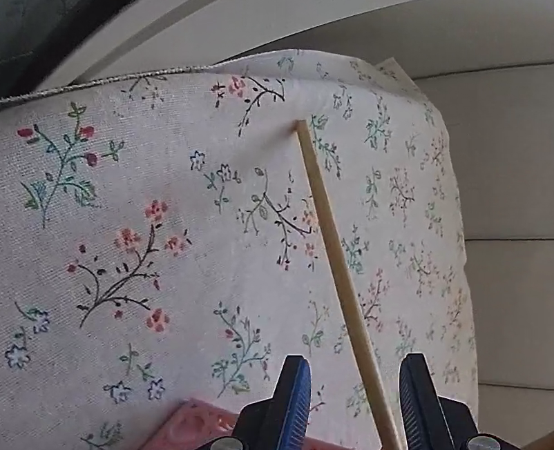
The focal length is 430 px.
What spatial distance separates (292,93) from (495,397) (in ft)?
3.50

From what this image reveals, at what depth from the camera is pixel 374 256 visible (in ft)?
1.04

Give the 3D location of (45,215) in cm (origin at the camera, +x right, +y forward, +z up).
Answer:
(-7.6, 12.5, 0.4)

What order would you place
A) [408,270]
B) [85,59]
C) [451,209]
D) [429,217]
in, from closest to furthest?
[85,59], [408,270], [429,217], [451,209]

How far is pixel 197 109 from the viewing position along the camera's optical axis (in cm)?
16.8

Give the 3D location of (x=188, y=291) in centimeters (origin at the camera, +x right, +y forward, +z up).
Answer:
(-3.8, 17.6, -2.7)

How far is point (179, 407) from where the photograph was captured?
0.553ft

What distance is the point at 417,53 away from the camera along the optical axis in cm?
69.0

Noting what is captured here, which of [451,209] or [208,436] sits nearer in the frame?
[208,436]

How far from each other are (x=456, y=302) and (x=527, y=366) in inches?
24.75

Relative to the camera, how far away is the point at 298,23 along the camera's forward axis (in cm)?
12.8

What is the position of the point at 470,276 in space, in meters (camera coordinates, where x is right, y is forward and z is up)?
(0.461, 0.941, -0.121)

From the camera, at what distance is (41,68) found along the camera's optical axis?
4.09 inches

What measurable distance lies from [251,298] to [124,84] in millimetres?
117

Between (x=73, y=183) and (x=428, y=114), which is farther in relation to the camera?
(x=428, y=114)

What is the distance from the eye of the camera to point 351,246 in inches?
11.29

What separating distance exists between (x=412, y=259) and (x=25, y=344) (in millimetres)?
332

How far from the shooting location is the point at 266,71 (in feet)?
0.69

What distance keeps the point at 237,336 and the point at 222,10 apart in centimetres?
14.6

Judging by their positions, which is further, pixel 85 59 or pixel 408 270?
pixel 408 270

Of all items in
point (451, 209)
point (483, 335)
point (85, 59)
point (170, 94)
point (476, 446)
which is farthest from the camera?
point (483, 335)

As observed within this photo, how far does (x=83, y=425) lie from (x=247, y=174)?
0.13 m

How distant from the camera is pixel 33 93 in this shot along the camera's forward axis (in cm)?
11.7
